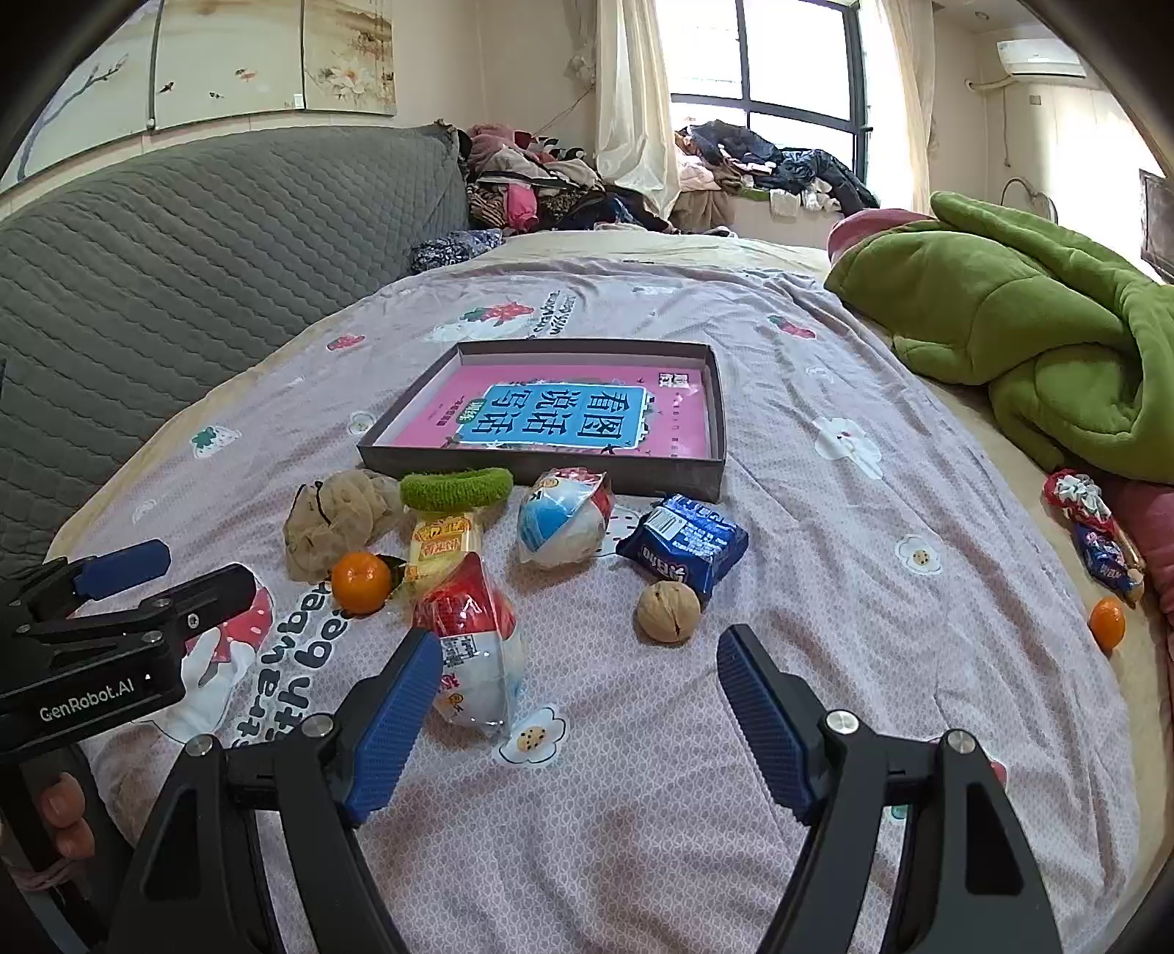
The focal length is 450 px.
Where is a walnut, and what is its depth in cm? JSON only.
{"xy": [668, 611], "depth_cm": 21.9}
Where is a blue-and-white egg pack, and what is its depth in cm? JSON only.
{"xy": [563, 525], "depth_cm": 23.6}
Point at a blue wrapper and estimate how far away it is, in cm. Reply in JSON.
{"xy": [687, 541], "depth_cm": 25.0}
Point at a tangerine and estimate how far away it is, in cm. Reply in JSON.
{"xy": [362, 582], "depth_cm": 24.0}
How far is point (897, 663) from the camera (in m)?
0.19
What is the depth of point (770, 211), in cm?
213.2
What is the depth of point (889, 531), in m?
0.26
